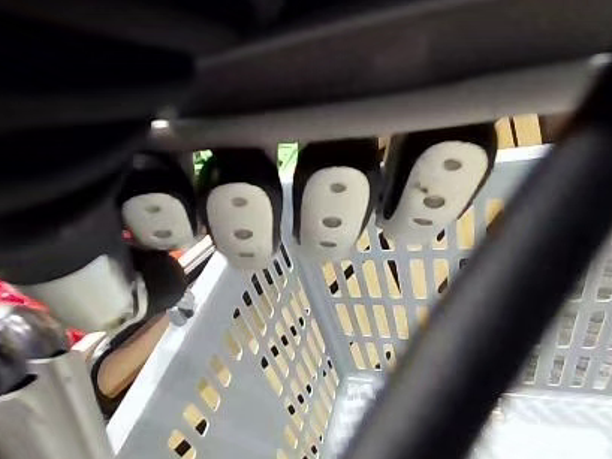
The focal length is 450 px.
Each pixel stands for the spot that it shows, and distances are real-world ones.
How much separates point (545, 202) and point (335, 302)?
0.979 ft

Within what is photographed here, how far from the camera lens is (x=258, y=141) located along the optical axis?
79mm

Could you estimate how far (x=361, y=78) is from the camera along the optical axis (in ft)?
0.23

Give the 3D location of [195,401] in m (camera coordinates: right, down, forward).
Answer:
(-0.055, 0.086, 0.213)

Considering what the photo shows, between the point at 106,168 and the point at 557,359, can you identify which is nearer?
the point at 106,168

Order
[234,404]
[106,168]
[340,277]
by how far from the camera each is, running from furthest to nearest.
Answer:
[340,277] → [234,404] → [106,168]

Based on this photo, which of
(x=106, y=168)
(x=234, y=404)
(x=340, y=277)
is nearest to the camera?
(x=106, y=168)

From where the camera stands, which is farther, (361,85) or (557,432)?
(557,432)

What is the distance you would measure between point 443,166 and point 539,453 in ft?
1.12

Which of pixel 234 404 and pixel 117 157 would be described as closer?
pixel 117 157

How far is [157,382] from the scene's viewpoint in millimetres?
197

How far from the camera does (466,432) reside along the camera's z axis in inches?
1.73

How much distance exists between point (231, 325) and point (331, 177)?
6.62 inches

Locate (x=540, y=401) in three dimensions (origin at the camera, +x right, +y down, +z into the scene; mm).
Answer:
(185, 137, 368)

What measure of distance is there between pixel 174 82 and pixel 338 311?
302 millimetres

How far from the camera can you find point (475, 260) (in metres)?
0.05

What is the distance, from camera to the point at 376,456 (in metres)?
0.04

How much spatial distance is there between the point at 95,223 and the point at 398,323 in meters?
0.30

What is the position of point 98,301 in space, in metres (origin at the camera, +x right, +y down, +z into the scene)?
(-0.043, 0.015, 0.088)

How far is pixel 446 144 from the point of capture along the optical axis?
83mm

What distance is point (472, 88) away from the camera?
6.9 cm

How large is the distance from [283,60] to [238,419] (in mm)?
229

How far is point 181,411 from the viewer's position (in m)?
0.21
